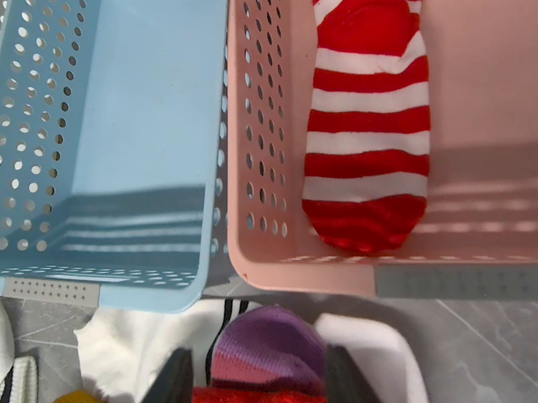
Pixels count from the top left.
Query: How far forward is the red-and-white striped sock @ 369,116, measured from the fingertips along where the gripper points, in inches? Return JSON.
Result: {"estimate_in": 6.0}
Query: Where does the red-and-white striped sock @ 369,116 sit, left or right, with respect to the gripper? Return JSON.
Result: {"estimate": "right"}
